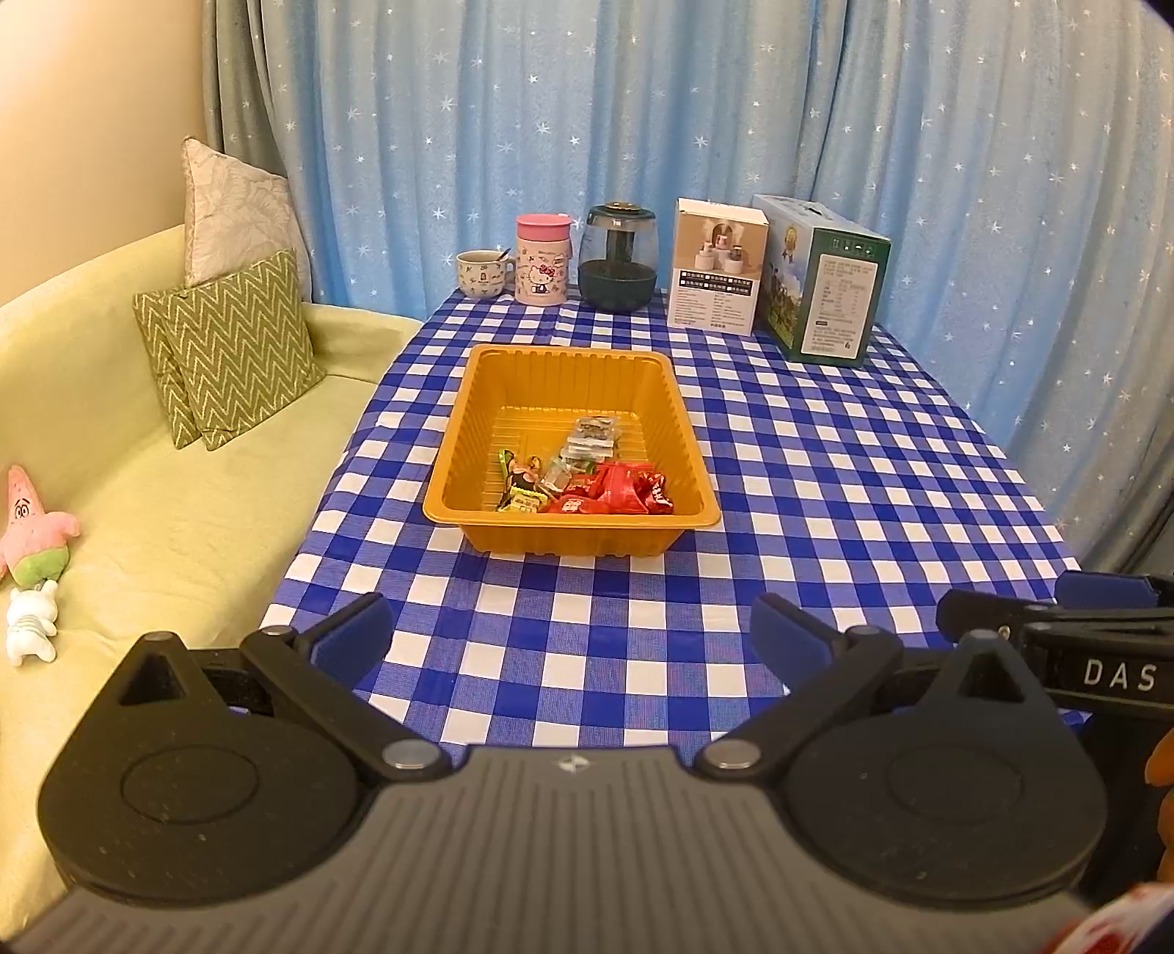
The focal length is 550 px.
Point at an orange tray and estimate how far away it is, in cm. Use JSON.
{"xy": [523, 395], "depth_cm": 59.7}
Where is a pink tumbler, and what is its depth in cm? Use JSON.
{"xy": [544, 236], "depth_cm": 79.6}
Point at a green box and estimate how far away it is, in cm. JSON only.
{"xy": [825, 266], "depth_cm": 64.8}
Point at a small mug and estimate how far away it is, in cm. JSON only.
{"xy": [483, 269], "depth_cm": 83.3}
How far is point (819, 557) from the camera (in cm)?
44.3
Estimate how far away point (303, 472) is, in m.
1.014
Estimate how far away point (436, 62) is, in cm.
91.5
